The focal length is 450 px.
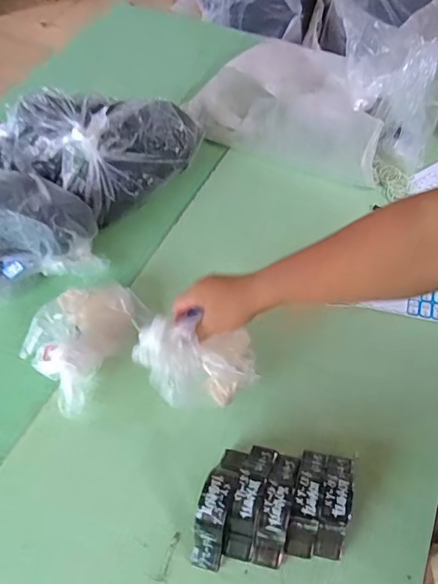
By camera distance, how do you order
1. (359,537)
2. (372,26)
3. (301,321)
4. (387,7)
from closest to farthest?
(359,537), (301,321), (372,26), (387,7)

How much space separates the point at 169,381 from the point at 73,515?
198 millimetres

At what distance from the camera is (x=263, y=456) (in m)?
0.562

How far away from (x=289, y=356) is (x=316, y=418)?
0.096 meters

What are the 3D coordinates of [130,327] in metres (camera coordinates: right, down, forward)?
(-0.119, 0.050, 0.701)

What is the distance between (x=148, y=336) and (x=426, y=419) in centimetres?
40.5

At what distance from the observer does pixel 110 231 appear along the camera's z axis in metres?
0.810

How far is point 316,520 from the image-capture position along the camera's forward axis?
487mm

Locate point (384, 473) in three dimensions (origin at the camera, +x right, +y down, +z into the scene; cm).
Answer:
(22.4, 24.2, 57.6)

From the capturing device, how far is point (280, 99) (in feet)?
2.920

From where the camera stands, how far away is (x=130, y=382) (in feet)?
2.185

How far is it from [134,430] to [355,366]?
0.320 meters

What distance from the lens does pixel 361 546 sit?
52.0 cm

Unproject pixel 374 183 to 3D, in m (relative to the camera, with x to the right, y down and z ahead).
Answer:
(0.294, -0.201, 0.792)

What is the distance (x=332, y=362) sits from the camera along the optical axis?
0.662 m

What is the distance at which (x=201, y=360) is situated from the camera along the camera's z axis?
1.784 feet

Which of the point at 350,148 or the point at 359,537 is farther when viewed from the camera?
the point at 350,148

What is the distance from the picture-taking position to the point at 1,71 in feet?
7.489

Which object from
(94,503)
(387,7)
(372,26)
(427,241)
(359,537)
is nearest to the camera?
(427,241)

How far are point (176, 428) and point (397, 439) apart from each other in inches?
11.98

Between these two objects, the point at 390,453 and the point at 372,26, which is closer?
the point at 390,453

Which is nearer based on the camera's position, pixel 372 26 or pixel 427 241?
pixel 427 241

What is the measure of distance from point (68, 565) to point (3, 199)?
478 mm
